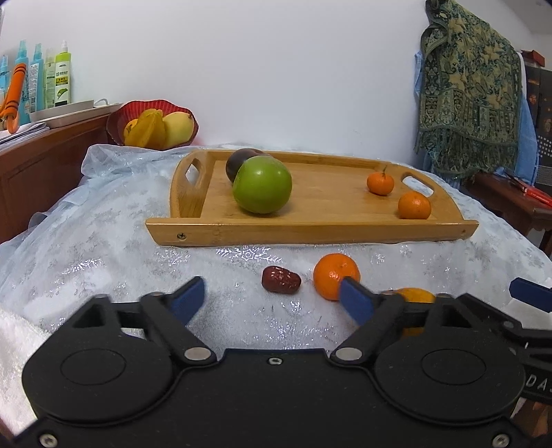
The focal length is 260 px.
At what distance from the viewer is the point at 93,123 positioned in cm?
41.5

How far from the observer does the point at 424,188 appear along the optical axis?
37.6cm

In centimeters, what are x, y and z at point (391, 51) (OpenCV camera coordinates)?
(37.0, -52.5, 63.4)

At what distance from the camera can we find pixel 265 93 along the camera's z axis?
2.173 feet

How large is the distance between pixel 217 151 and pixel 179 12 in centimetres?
48.8

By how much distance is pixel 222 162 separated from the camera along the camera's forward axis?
42.2cm

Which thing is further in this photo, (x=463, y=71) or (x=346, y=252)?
(x=463, y=71)

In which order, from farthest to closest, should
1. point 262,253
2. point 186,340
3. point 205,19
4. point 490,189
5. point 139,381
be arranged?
point 490,189 > point 205,19 > point 262,253 > point 186,340 > point 139,381

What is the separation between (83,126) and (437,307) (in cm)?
57.0

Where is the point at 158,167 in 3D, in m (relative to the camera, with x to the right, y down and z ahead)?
(-0.194, -0.082, 0.393)

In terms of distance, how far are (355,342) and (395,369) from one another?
1.7cm

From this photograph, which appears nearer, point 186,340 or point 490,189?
point 186,340

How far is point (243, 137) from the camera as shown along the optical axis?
712 mm

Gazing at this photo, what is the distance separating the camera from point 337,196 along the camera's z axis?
33.0 cm

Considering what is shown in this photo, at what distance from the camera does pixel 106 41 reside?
1.617 feet

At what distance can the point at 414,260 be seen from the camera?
0.229 meters

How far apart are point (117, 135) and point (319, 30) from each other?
604 millimetres

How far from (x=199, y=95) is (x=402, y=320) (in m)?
0.715

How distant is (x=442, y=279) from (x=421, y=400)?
218 millimetres

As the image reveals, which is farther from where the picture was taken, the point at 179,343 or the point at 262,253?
the point at 262,253

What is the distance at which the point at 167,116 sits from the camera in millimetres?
488

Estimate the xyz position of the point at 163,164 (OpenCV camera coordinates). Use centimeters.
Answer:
(-18.8, -8.9, 40.3)

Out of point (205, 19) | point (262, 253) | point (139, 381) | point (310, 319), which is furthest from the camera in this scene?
point (205, 19)
